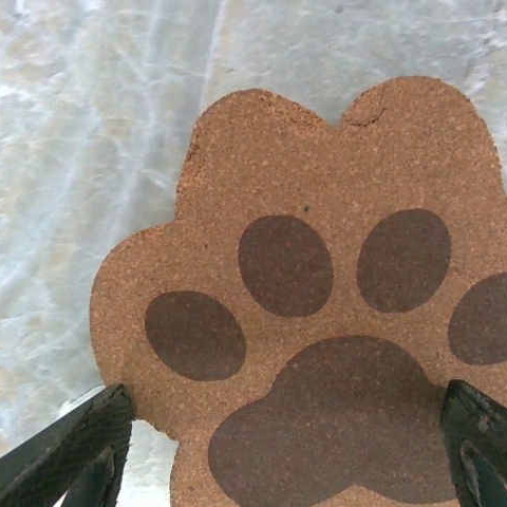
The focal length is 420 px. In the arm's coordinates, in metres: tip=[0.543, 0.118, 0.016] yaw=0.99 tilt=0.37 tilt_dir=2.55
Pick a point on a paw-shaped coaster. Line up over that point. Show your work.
Paw-shaped coaster: at (350, 266)
Spot straight below the gripper: (288, 402)
Error right in the picture ≈ 0.014 m
Error up in the picture ≈ 0.032 m
Picture right, in the arm's axes = (cos(yaw), sin(yaw)) = (cos(0.99), sin(0.99)) = (0.549, 0.836)
Picture up, in the arm's axes = (-sin(yaw), cos(yaw)) = (-0.836, 0.549)
Move = error right · picture right + error up · picture up = 0.014 · (0.549, 0.836) + 0.032 · (-0.836, 0.549) = (-0.019, 0.029) m
Target = tip + move = (0.543, 0.118) + (-0.019, 0.029) = (0.524, 0.147) m
Distance to move = √((-0.019)² + 0.029²) = 0.035 m
Already lined up (within 0.02 m)? 0.035 ≥ 0.02, so no
